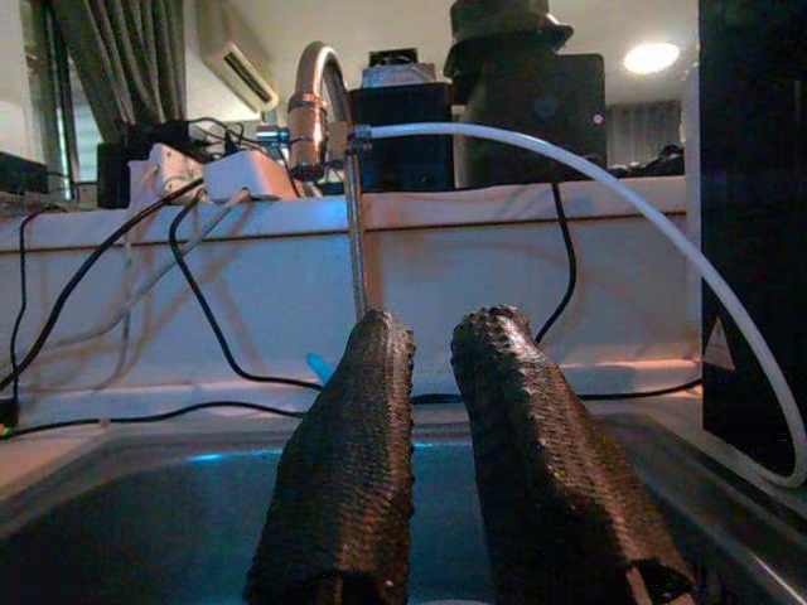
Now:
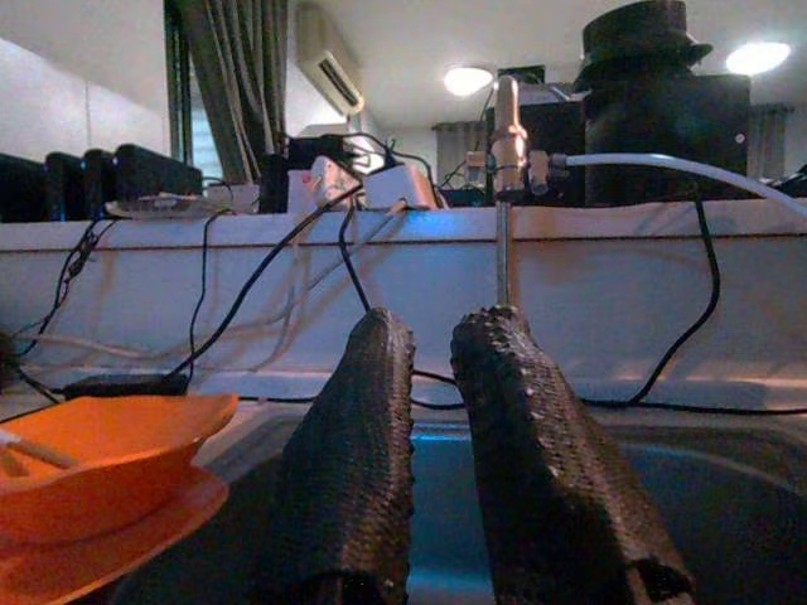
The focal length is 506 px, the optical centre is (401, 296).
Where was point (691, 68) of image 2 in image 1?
[555, 51]
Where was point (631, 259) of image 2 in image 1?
[492, 245]
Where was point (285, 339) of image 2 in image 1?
[129, 351]
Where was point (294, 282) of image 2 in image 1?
[129, 287]
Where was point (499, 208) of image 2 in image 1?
[349, 195]
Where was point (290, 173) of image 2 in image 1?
[130, 164]
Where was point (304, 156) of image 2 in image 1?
[143, 145]
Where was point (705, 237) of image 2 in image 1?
[561, 220]
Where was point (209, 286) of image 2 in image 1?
[32, 296]
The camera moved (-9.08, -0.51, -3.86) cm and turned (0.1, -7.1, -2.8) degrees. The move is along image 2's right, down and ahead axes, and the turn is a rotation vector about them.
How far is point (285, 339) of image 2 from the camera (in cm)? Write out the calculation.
Same point in image 1: (129, 351)
Lens distortion: small
Corrected for the turn = (129, 351) rotated by (-0.1, 7.1, 2.8) degrees = (203, 338)
Disparity in x = 203 - 285 = -82 px
Pixels from centre = 203 - 401 = -198 px
Depth = (focal length * move right - pixels from centre * move ahead) / disparity = (506 * (-9.08) - (-198) * (-3.86)) / (-82) = (-4594.48 - 764.28) / (-82) = -5358.76 / (-82) = 65.4 cm
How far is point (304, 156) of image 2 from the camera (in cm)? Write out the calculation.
Same point in image 1: (143, 145)
Lens distortion: small
Corrected for the turn = (143, 145) rotated by (-0.1, 7.1, 2.8) degrees = (225, 143)
Disparity in x = 225 - 304 = -79 px
Pixels from centre = 225 - 401 = -176 px
Depth = (focal length * move right - pixels from centre * move ahead) / disparity = (506 * (-9.08) - (-176) * (-3.86)) / (-79) = (-4594.48 - 679.36) / (-79) = -5273.84 / (-79) = 66.8 cm
